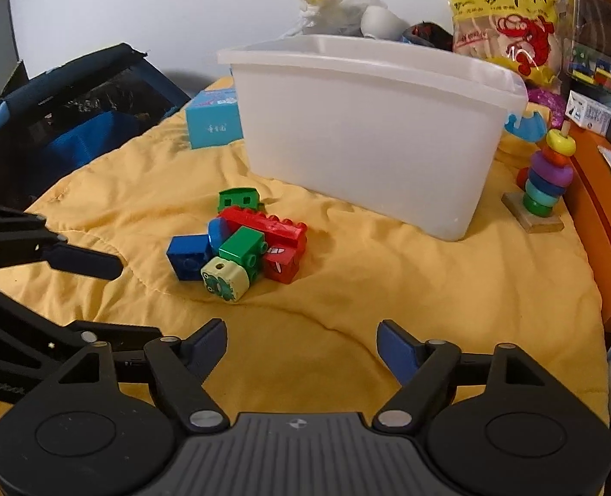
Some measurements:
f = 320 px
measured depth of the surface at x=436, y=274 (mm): 234
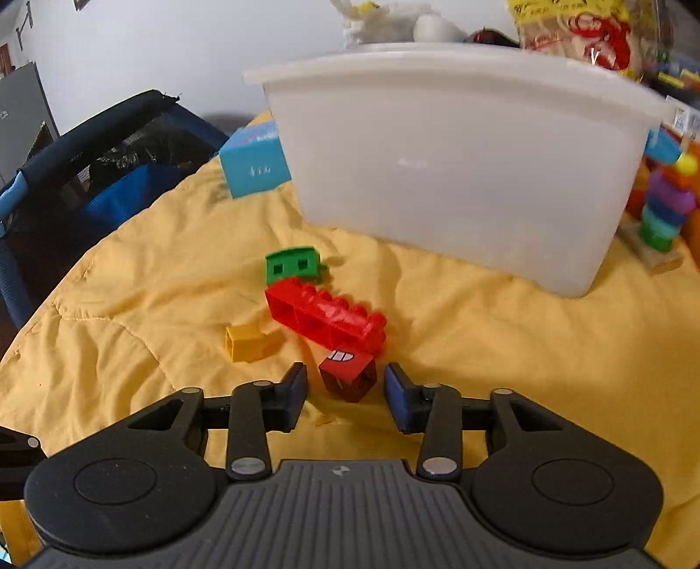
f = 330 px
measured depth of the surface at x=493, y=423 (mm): 79
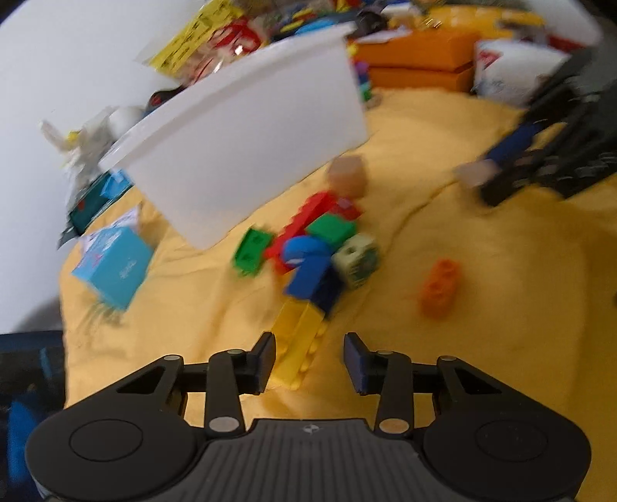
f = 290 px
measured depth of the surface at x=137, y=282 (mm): 293
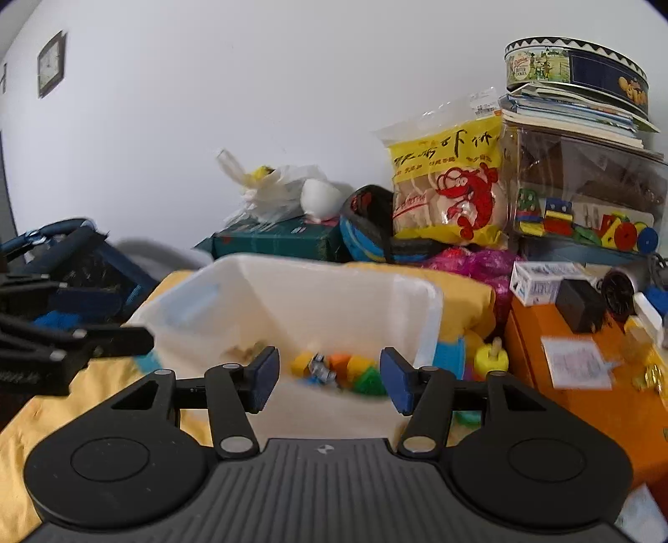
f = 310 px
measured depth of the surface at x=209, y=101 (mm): 685
